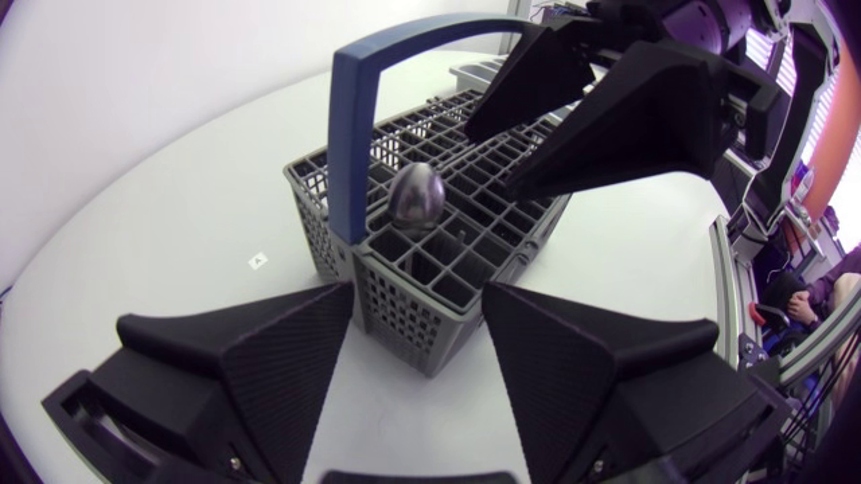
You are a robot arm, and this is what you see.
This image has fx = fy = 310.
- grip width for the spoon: 28 mm.
